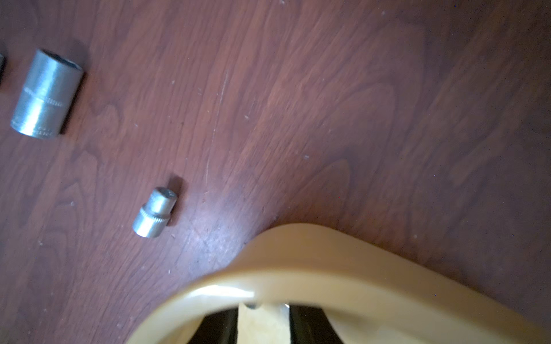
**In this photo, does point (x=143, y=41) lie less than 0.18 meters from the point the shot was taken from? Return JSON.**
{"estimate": true}

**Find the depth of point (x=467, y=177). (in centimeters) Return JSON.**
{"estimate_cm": 8.4}

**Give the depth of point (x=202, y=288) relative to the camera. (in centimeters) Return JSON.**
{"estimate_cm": 5.1}

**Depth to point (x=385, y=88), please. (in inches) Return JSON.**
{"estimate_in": 3.4}

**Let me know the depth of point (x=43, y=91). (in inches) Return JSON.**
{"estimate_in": 4.3}

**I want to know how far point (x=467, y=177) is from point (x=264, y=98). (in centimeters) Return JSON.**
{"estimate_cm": 9.7}

